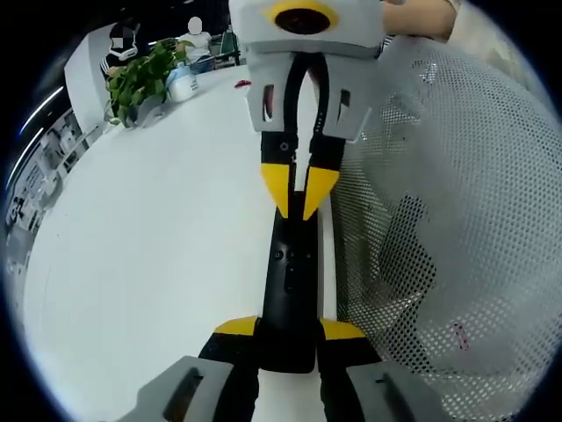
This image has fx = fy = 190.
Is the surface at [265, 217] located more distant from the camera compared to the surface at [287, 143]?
yep
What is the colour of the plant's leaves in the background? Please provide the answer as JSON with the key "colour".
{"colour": "green"}
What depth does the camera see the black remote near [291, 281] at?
13.2 centimetres
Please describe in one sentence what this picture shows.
Yellow-tipped grippers are positioned at both ends of a long black object above a white table, beside a mesh container, with a green plant and other items in the background.
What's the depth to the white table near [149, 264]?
14.9 centimetres
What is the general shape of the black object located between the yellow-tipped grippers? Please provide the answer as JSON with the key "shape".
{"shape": "elongated rectangle"}
